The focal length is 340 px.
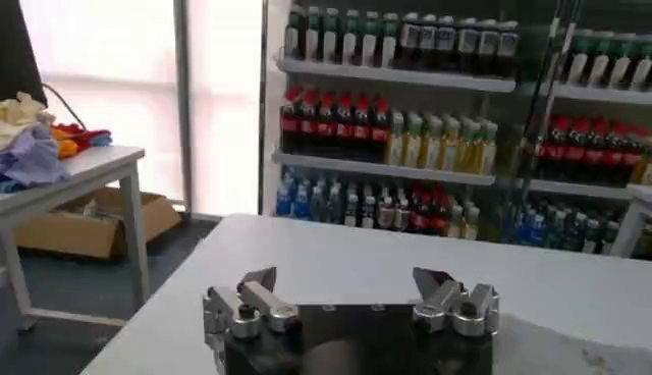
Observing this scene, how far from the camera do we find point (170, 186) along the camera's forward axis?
2.148m

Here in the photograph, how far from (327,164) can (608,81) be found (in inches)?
42.91

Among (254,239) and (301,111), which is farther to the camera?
(301,111)

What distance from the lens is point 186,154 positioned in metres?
2.025

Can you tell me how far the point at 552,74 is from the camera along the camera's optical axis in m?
1.077

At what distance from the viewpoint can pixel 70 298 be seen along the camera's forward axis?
1.514 meters

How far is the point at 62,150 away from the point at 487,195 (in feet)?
4.790

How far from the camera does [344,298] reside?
0.435 m

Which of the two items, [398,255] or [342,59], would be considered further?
[342,59]

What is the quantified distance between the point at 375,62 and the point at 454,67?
0.302m

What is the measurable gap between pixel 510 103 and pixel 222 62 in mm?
1473

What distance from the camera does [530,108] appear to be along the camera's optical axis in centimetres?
112.1

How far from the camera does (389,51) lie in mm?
1246

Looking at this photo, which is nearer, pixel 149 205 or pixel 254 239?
pixel 254 239

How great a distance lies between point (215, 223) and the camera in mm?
2197

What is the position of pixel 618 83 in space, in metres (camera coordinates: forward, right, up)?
(1.243, 1.086, 0.405)

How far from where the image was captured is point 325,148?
1.369 metres

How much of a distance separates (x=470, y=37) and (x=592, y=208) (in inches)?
37.08

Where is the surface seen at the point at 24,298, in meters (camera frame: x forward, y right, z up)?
(1.272, -1.149, -0.404)

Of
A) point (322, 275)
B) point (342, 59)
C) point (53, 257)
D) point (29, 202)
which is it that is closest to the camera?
point (322, 275)

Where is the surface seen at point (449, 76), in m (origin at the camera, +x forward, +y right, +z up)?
(1.222, 0.447, 0.419)

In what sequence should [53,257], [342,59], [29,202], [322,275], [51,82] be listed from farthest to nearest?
[51,82], [53,257], [342,59], [29,202], [322,275]

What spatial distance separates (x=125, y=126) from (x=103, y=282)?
954mm
